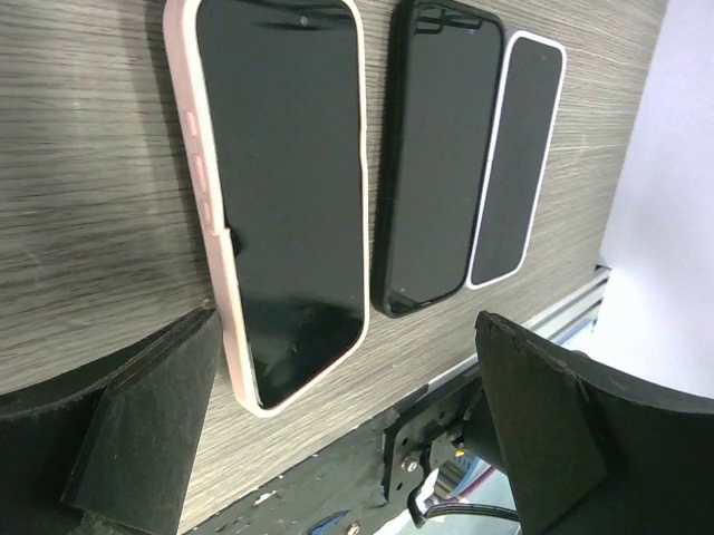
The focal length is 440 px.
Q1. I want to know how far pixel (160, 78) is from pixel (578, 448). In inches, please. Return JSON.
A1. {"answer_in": 5.6}

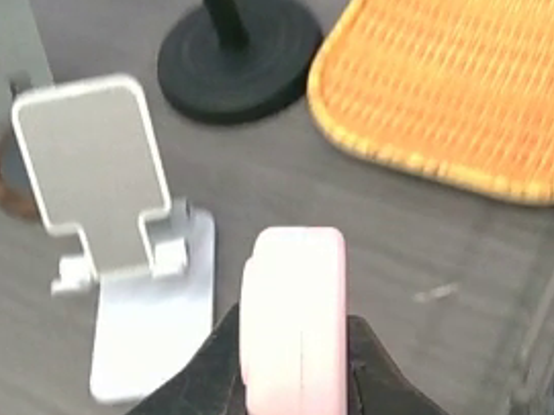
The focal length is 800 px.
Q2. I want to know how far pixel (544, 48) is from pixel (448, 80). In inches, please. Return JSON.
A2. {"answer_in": 2.4}

